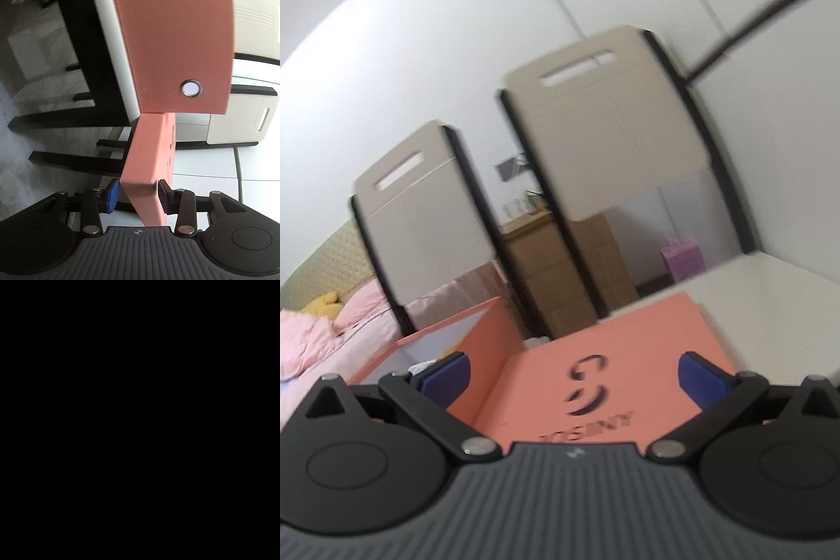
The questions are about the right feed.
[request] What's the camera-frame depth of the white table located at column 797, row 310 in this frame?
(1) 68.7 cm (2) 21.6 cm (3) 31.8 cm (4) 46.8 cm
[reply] 3
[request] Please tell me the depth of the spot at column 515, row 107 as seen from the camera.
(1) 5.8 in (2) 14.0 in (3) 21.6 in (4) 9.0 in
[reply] 3
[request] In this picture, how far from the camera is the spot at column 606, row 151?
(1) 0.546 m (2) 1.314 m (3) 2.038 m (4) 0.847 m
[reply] 1
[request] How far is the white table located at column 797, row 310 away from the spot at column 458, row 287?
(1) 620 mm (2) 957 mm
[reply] 2
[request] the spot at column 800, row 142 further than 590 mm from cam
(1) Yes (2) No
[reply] 2
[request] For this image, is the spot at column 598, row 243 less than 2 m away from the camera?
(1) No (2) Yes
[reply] 2
